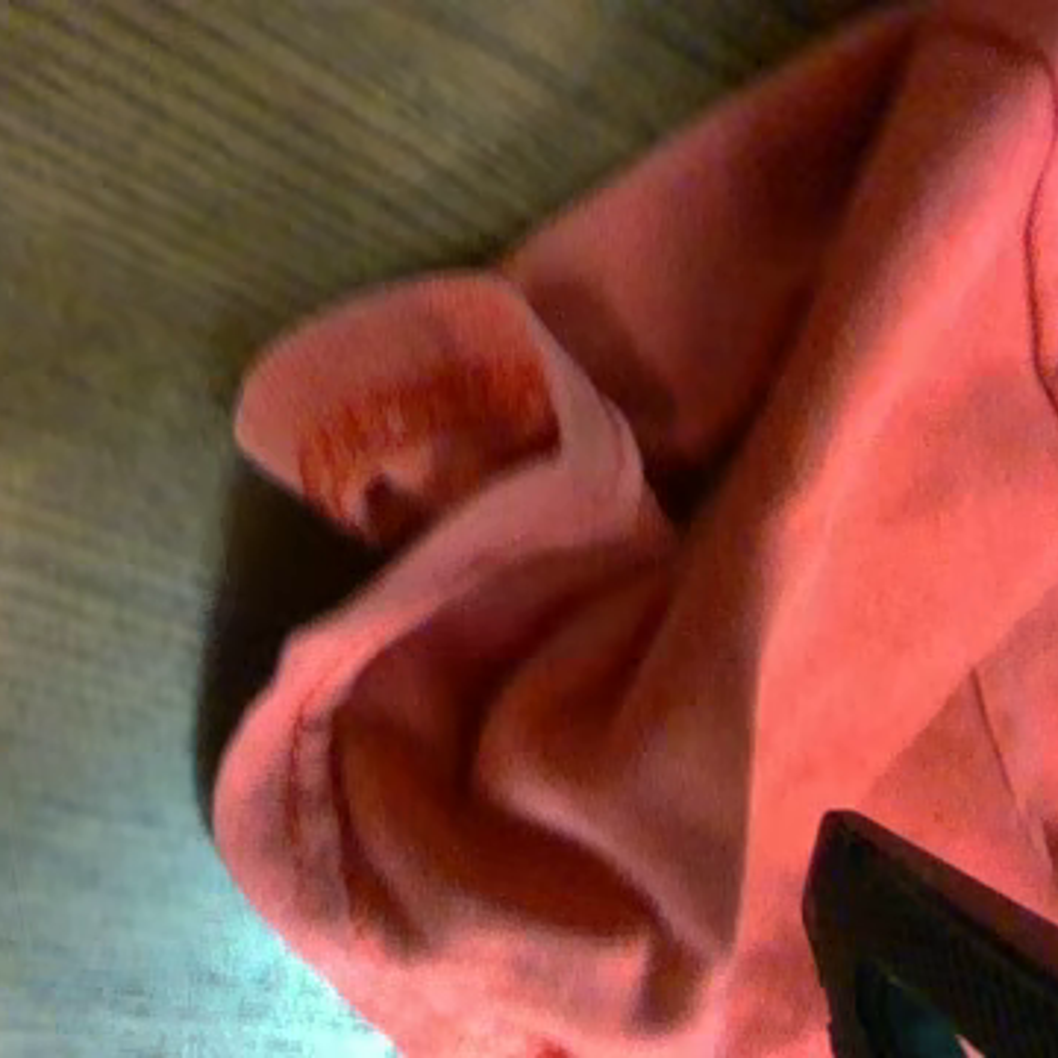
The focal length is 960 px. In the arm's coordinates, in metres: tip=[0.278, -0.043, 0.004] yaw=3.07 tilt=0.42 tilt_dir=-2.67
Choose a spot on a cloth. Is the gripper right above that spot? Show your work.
Cloth: at (924, 312)
Spot straight below the gripper: (354, 829)
Gap right in the picture ~ 0.054 m
Gap up in the picture ~ 0.055 m
Picture right, in the arm's axes = (cos(yaw), sin(yaw)) = (cos(3.07), sin(3.07)) = (-0.997, 0.072)
Picture up, in the arm's axes = (-sin(yaw), cos(yaw)) = (-0.072, -0.997)
Move = gap right * picture right + gap up * picture up = 0.054 * (-0.997, 0.072) + 0.055 * (-0.072, -0.997) = (-0.058, -0.051) m
Goal = tip + move = (0.278, -0.043) + (-0.058, -0.051) = (0.220, -0.094) m
Distance to move = sqrt((-0.058)**2 + (-0.051)**2) = 0.077 m
Lined up (within 0.02 m)? 0.077 >= 0.02, so no
